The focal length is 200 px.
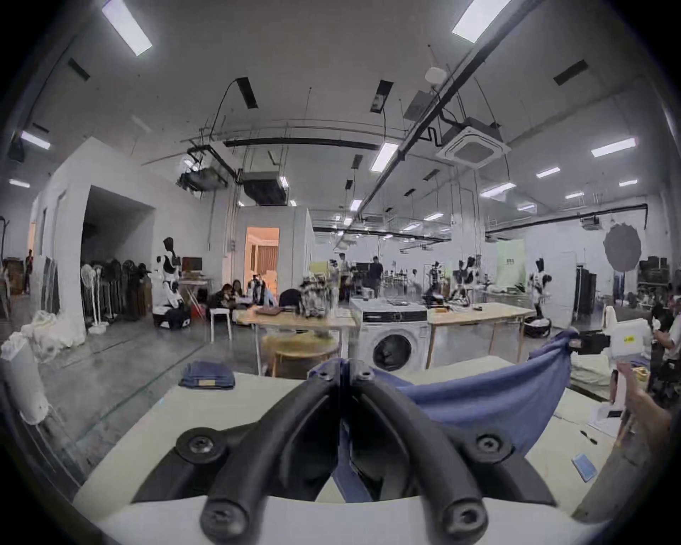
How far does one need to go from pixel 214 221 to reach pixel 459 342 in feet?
22.84

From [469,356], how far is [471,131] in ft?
11.37

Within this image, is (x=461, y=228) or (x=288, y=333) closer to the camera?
(x=288, y=333)

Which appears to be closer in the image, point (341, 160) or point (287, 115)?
point (287, 115)

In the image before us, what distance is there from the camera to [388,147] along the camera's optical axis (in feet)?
10.47

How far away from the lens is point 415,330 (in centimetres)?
157.4

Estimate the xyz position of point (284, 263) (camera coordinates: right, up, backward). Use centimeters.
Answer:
(-179.0, 32.1, -625.9)

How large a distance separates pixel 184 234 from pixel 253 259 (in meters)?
2.40

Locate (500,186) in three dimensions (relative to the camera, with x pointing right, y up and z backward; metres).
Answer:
(4.059, 2.220, -3.778)

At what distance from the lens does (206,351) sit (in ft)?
7.22

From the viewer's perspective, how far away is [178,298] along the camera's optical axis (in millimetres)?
2771

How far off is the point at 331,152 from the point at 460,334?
6.77 meters

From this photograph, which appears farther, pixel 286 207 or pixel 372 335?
pixel 286 207

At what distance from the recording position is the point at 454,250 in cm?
643.3

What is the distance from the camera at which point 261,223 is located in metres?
6.12

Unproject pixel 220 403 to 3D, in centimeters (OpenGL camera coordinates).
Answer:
(-50.7, -54.9, -63.8)

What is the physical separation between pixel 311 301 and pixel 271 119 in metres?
5.44

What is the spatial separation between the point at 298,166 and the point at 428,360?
310.54 inches

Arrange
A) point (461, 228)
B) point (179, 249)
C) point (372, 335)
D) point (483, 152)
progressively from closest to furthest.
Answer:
point (372, 335) < point (483, 152) < point (179, 249) < point (461, 228)

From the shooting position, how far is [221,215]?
525.9 cm

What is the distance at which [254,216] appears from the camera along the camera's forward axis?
606.5cm

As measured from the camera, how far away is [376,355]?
158.2cm

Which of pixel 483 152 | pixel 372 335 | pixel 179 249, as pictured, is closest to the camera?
pixel 372 335
